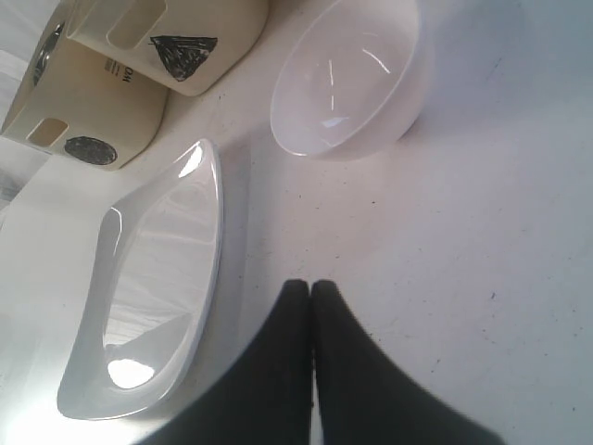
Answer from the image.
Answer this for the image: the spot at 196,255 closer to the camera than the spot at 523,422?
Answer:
No
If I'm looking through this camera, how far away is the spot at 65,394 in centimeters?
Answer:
41.1
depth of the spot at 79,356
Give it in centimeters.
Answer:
43.6
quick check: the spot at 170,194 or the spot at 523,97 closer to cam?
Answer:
spot at 523,97
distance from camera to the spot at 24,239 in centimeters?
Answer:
81.4
